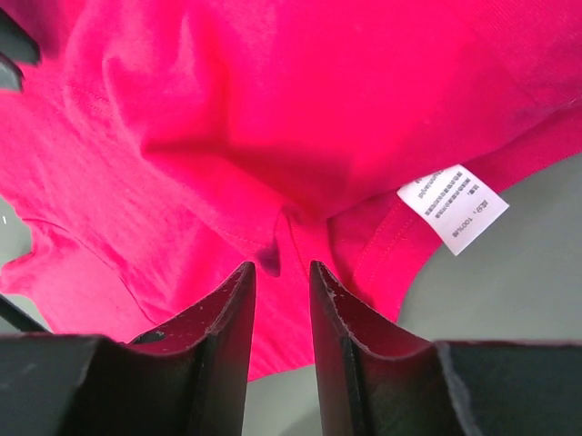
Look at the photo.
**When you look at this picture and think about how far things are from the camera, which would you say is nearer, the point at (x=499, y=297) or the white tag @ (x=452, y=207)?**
The white tag @ (x=452, y=207)

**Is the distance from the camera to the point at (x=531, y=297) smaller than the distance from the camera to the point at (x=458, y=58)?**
Nope

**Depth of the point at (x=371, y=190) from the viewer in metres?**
Around 0.155m

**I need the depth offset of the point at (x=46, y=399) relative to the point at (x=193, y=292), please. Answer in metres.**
Around -0.201m

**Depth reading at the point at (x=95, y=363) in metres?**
Around 0.032m

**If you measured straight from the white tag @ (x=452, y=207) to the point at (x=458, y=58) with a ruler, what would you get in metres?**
Around 0.051m

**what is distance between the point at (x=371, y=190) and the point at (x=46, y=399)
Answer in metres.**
Around 0.140m

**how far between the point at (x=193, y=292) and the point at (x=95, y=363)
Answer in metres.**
Around 0.207m

